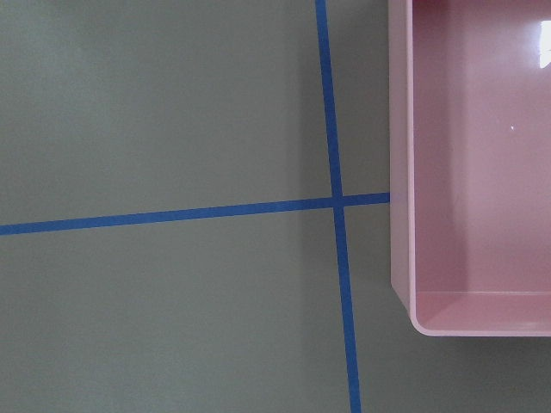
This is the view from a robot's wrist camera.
Seen from the camera, of the spot at pixel (303, 142) and the spot at pixel (482, 322) the further one is the spot at pixel (303, 142).
Looking through the camera, the spot at pixel (272, 52) is about 15.5 inches away.
The 3D distance between the spot at pixel (482, 322) and the spot at pixel (303, 142) comes to 8.6 inches.
The range from the camera to the spot at pixel (149, 194) is 15.8 inches.
The depth of the spot at pixel (248, 65) is 15.5 inches.
The vector from the spot at pixel (248, 65) to the spot at pixel (272, 52) has a length of 1.1 inches.
